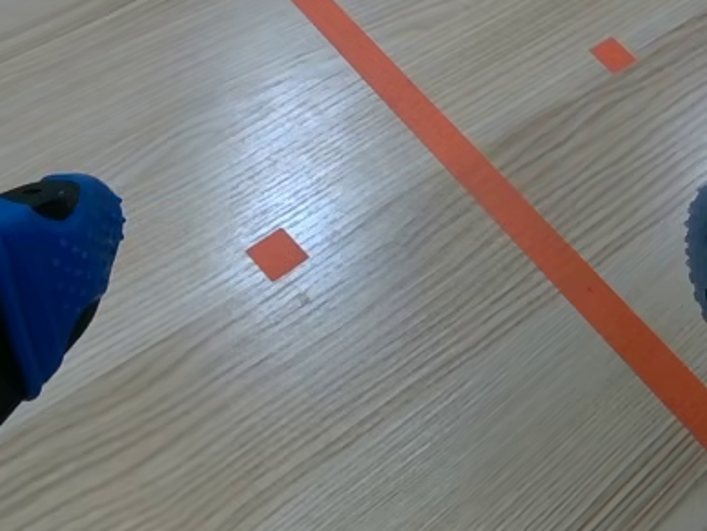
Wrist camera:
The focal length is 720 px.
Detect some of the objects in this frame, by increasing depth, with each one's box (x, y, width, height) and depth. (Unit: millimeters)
orange tape square: [246, 228, 62, 53]; 314 mm
orange tape square: [590, 36, 48, 37]; 381 mm

